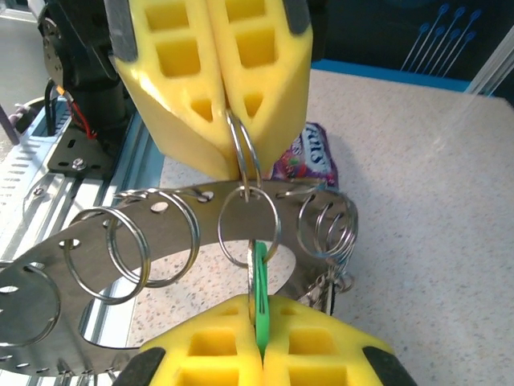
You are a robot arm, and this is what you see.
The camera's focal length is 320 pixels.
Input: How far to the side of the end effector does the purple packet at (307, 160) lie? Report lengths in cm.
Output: 6 to the right
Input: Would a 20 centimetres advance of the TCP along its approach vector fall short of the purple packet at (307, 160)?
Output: Yes
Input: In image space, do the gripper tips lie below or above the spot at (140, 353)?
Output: Above
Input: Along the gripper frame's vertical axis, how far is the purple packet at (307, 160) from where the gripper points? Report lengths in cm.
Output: 7 down
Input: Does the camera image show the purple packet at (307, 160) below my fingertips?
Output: No
